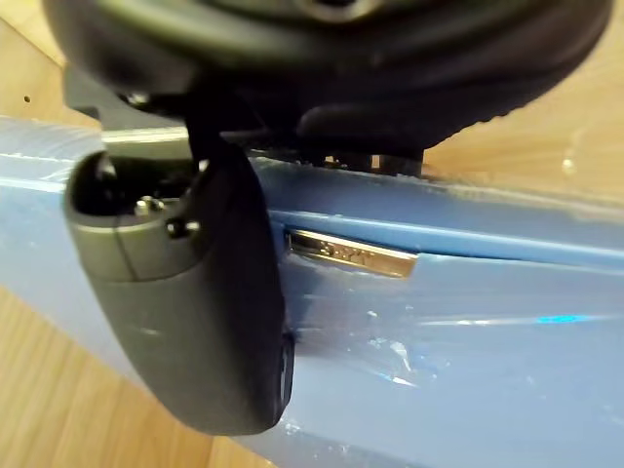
(1) For this image, determine the depth of point (114, 307).
Solution: roughly 5.8 cm
(2) Which has the lower depth value, point (545, 287) or point (302, 371)?
Solution: point (545, 287)
(3) Does point (292, 207) fall at a range of less than 14 cm from the camera? True or false?
Solution: true
(4) How far does the camera sit from point (351, 247)?
Solution: roughly 7.1 cm
(5) From point (545, 287), how far is point (351, 247)?
Solution: roughly 4.8 cm
(6) how far is it point (302, 371) to point (464, 223)
Solution: roughly 8.9 cm
